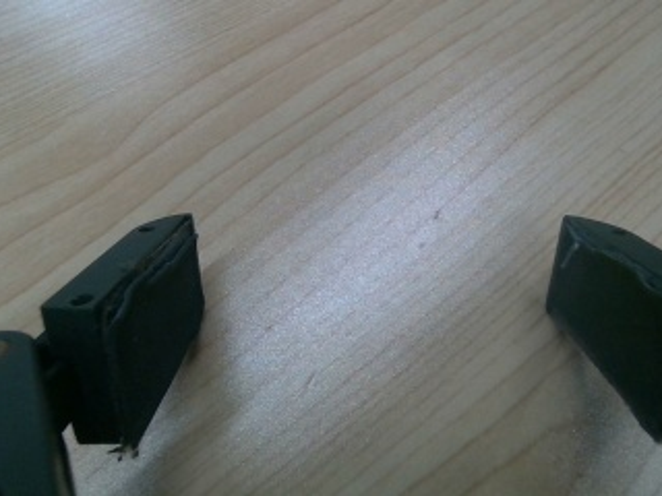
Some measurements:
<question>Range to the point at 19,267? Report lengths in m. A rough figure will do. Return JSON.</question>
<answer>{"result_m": 0.11}</answer>
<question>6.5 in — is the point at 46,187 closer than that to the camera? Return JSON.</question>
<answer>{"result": true}</answer>
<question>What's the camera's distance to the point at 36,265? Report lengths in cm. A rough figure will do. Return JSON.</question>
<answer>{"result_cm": 11}</answer>
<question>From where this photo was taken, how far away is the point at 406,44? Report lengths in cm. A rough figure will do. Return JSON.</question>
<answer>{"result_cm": 14}</answer>
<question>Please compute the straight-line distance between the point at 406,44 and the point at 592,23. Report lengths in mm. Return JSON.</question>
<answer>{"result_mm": 64}</answer>
